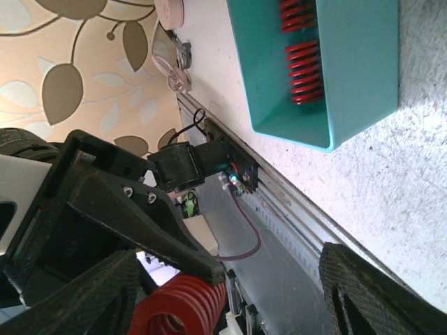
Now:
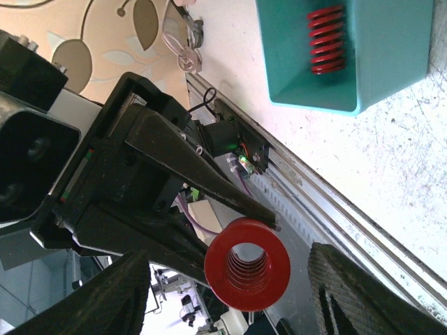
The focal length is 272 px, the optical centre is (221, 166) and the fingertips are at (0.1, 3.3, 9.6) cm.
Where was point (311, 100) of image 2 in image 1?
[290, 132]
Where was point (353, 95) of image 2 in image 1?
[327, 133]
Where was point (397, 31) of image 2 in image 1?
[365, 72]
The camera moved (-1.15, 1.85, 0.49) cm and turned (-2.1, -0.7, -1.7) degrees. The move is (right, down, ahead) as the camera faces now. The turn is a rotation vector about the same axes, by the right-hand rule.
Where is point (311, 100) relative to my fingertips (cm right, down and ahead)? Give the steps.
Match in image 1: (290, 132)
Lens distortion: small
Without the rotation = (290, 132) rotated by (2.1, 0.7, 1.7) degrees = (295, 124)
Shift in y = 124 - 100 = 24 px
Pixels from centre = 124 - 166 = -42 px
Depth = (focal length · move down - pixels from centre · move ahead) / shift = (272 · 1.85 - (-42) · 0.49) / 24 = (503.2 - (-20.58)) / 24 = 523.78 / 24 = 21.8 cm
Right of the camera = (x - centre x) · depth / focal length = (311 - 221) · 21.8 / 272 = 7.2 cm
Down from the camera = (y - centre y) · depth / focal length = (100 - 166) · 21.8 / 272 = -5.3 cm
Offset = (right, down, depth) - fingertips = (7.2, -5.3, 21.8) - (0.1, 3.3, 9.6) = (7.1, -8.6, 12.2) cm
If I closed now, would that point be between the fingertips? no
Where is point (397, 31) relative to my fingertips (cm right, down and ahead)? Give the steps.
Match in image 1: (365, 72)
Lens distortion: small
Without the rotation = (365, 72) rotated by (2.1, 0.7, 1.7) degrees = (374, 64)
Shift in y = 64 - 31 = 33 px
Pixels from centre = 64 - 166 = -102 px
Depth = (focal length · move down - pixels from centre · move ahead) / shift = (272 · 1.85 - (-102) · 0.49) / 33 = (503.2 - (-49.98)) / 33 = 553.18 / 33 = 16.8 cm
Right of the camera = (x - centre x) · depth / focal length = (397 - 221) · 16.8 / 272 = 10.9 cm
Down from the camera = (y - centre y) · depth / focal length = (31 - 166) · 16.8 / 272 = -8.3 cm
Offset = (right, down, depth) - fingertips = (10.9, -8.3, 16.8) - (0.1, 3.3, 9.6) = (10.8, -11.6, 7.2) cm
If I closed now, would that point be between the fingertips? no
